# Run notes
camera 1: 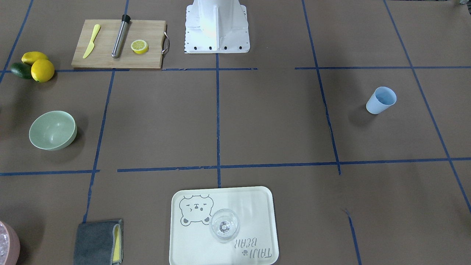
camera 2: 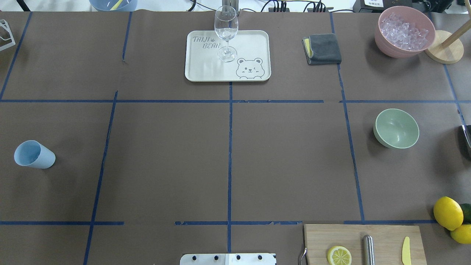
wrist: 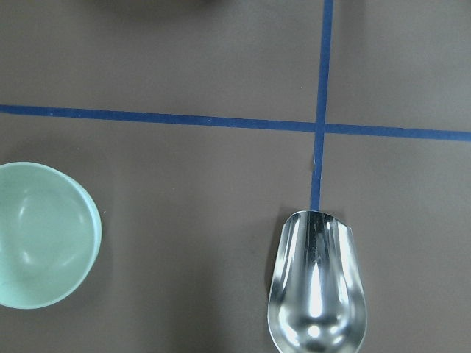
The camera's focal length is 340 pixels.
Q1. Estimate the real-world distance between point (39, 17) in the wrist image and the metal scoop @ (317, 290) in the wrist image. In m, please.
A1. about 0.407 m

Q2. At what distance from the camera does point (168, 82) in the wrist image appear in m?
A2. about 0.361 m

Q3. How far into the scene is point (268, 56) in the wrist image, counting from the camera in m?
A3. about 0.359 m

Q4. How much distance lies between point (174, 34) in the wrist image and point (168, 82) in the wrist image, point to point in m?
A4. about 0.052 m

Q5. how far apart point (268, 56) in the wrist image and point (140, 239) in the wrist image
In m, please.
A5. about 0.237 m

